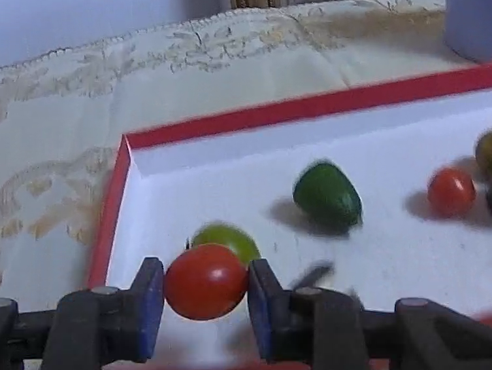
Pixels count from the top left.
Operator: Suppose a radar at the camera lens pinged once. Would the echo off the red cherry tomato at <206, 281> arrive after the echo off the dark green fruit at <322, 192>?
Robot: no
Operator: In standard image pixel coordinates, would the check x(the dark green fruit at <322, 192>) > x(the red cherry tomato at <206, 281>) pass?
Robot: yes
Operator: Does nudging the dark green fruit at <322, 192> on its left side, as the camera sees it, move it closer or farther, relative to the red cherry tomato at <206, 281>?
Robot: farther
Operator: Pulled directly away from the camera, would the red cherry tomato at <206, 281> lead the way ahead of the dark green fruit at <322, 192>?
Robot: no
